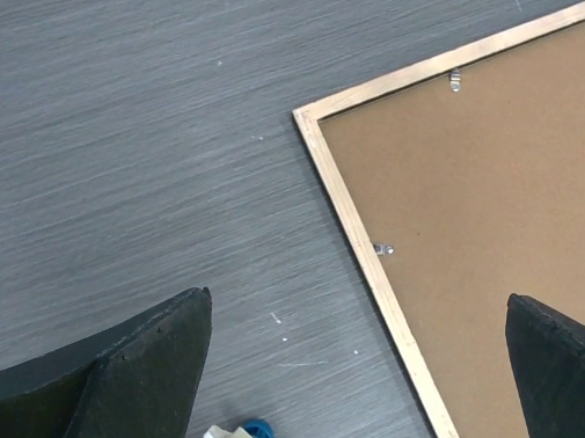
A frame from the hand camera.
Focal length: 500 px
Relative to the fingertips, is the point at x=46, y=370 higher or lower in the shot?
Lower.

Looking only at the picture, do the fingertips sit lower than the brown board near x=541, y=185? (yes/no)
Yes.

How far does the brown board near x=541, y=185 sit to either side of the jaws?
Right: 15.1 cm.

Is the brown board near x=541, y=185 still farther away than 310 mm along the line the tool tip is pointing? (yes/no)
No.

